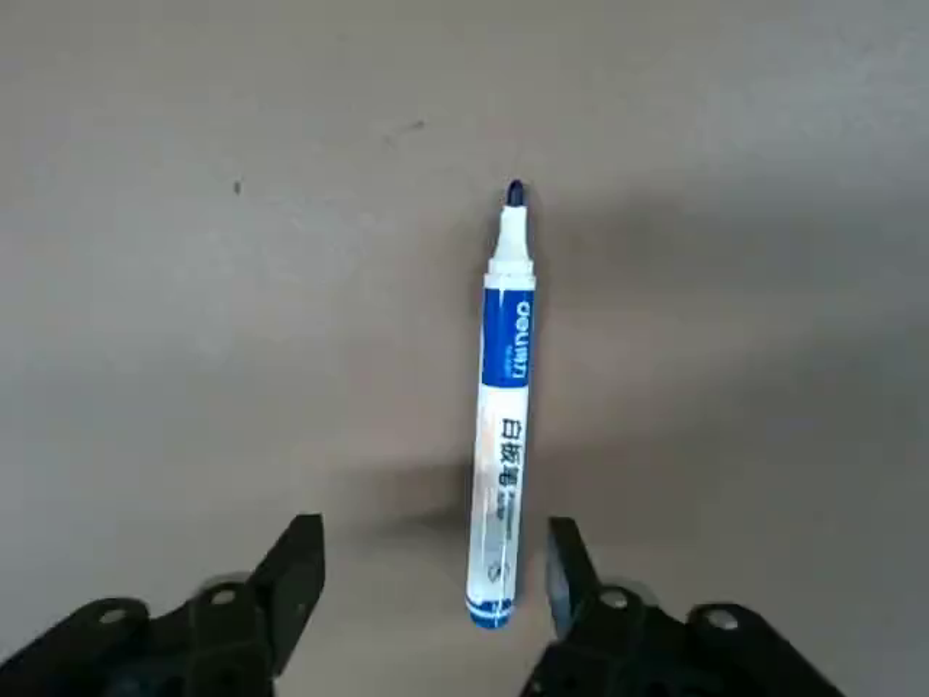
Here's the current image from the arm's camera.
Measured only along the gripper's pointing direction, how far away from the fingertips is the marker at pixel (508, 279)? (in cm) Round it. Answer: 1 cm.
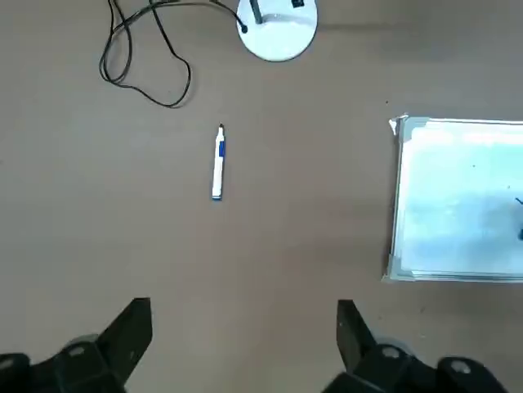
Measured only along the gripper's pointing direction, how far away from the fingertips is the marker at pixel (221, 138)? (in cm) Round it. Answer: 43 cm.
